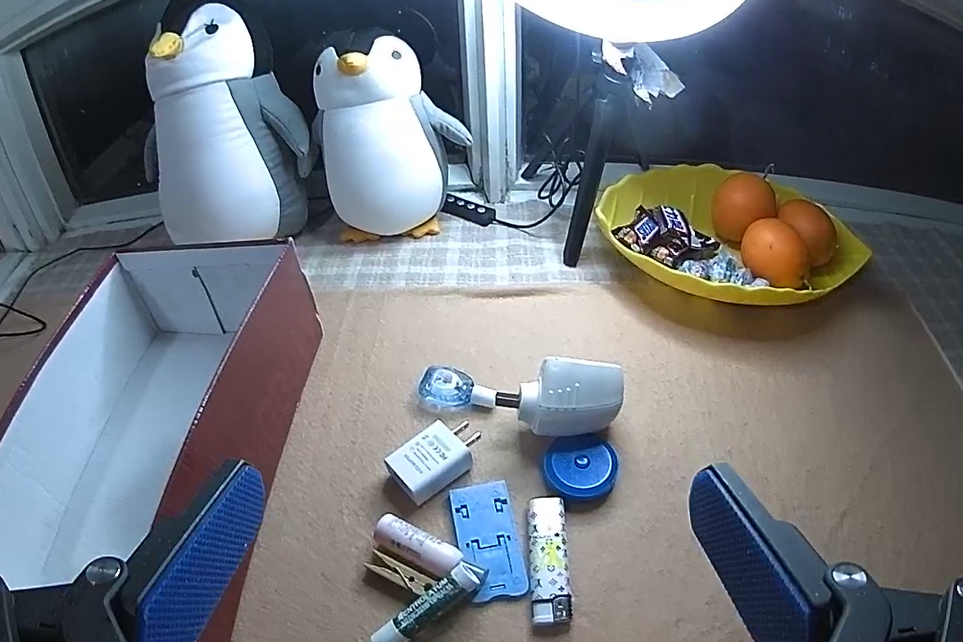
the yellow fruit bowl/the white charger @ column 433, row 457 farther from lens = The yellow fruit bowl
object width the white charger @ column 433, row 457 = 5.1 cm
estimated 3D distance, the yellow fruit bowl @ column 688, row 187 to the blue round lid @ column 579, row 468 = 36.3 cm
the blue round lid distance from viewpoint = 31.4 cm
